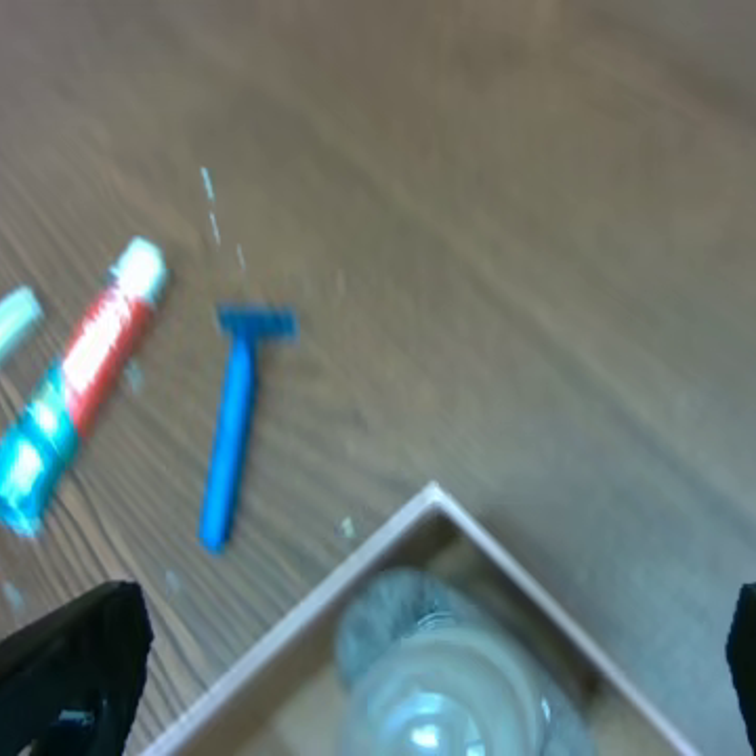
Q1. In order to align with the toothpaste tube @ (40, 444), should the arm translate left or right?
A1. I'm going with left.

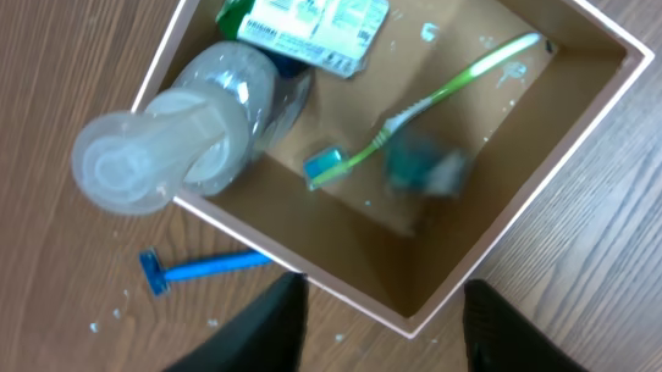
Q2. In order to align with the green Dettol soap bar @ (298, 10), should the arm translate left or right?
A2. I'm going with left.

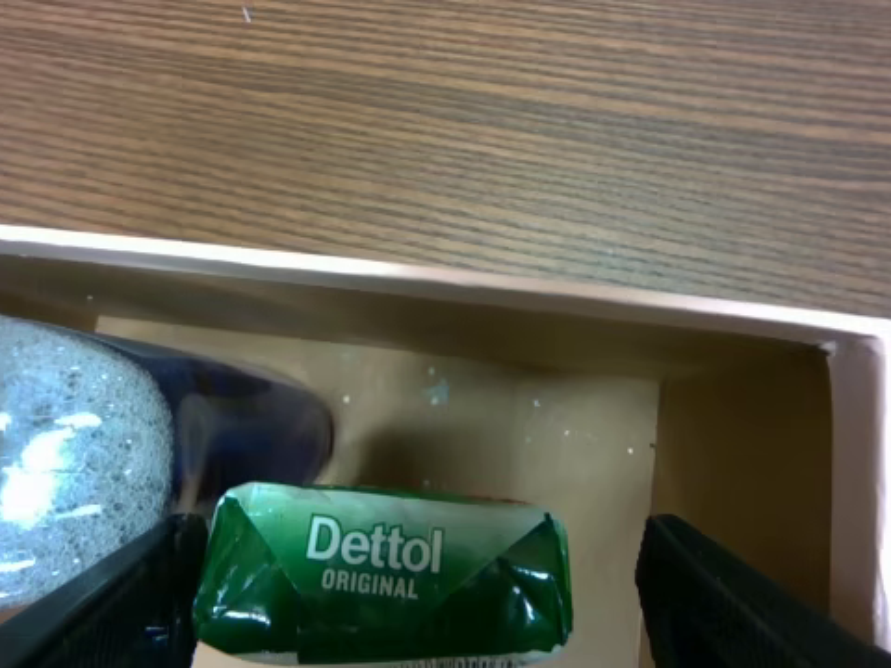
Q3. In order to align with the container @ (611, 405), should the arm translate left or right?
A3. I'm going with right.

